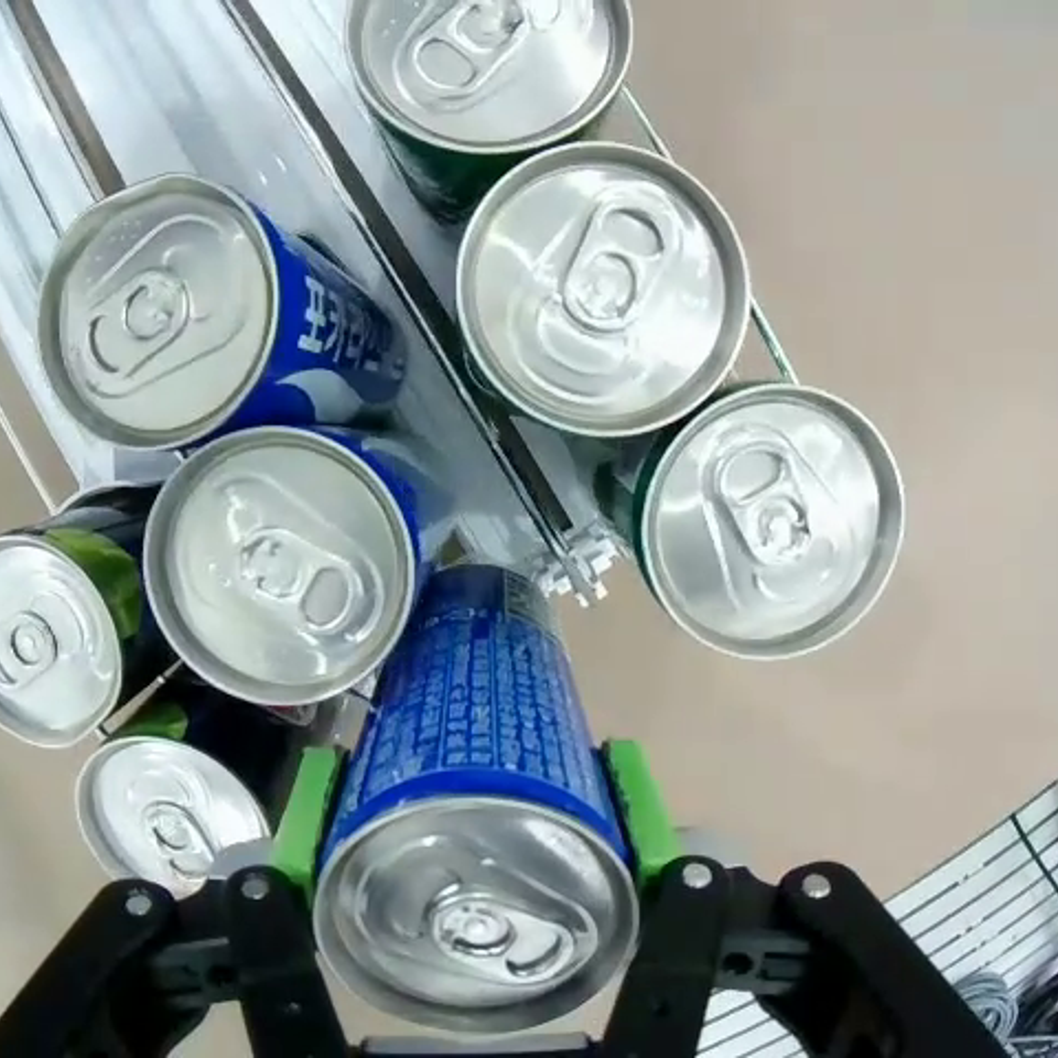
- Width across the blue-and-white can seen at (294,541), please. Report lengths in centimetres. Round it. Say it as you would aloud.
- Five centimetres.
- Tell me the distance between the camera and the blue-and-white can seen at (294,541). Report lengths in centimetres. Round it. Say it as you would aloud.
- Fourteen centimetres.
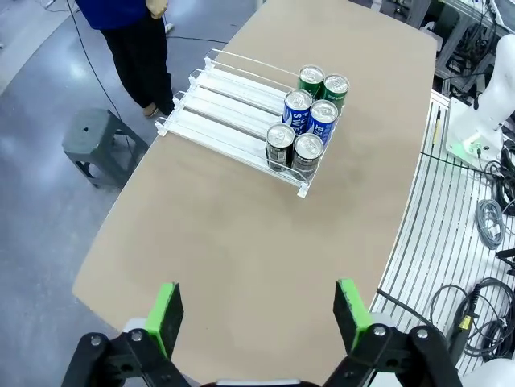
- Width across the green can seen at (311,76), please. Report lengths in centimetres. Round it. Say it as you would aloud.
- Five centimetres.
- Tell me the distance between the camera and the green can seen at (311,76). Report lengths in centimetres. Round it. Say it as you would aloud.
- Fifty-four centimetres.
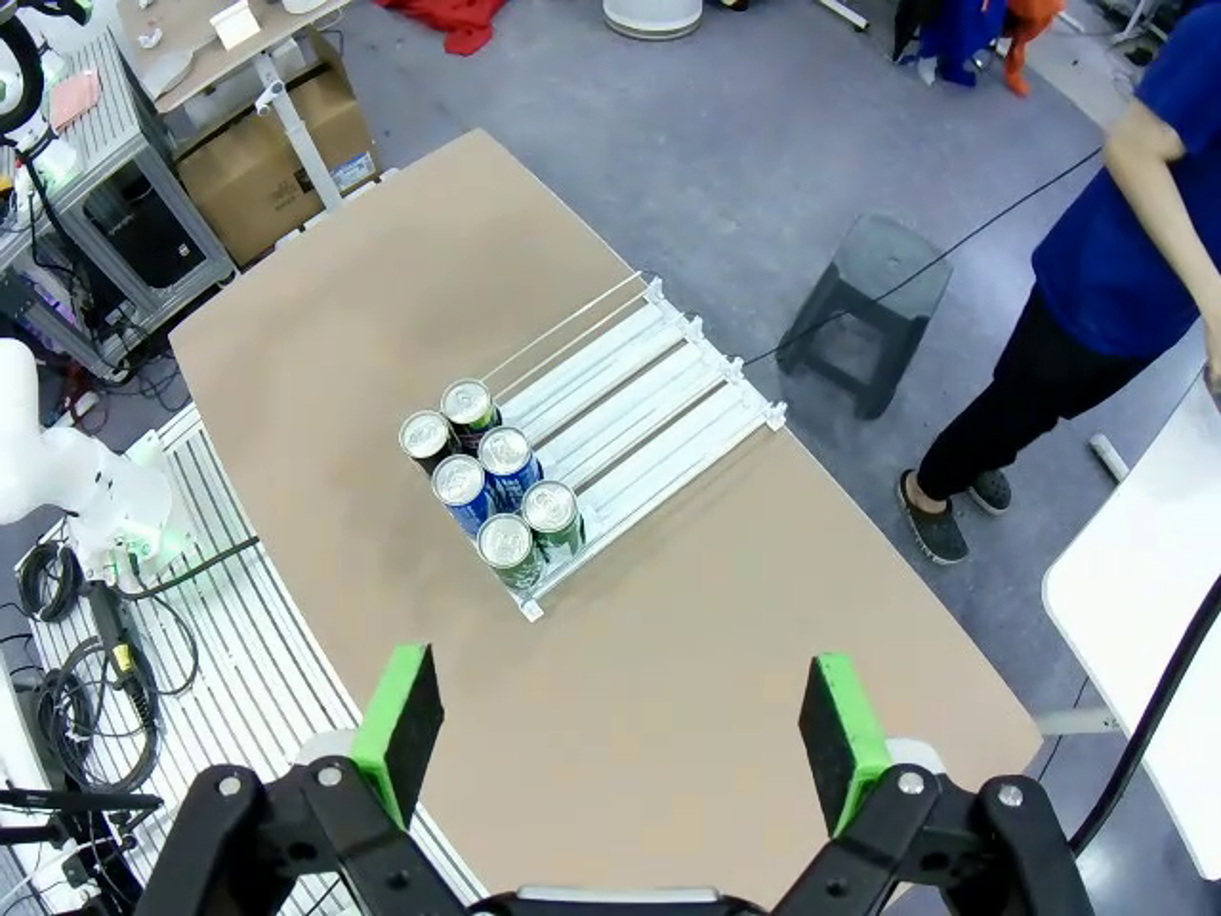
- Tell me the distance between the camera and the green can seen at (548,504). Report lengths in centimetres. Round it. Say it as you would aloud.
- Sixty-four centimetres.
